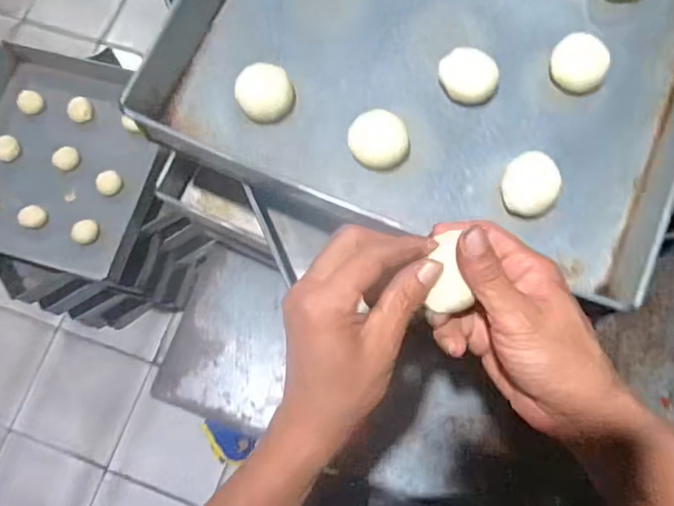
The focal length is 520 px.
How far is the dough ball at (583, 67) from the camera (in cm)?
49.7
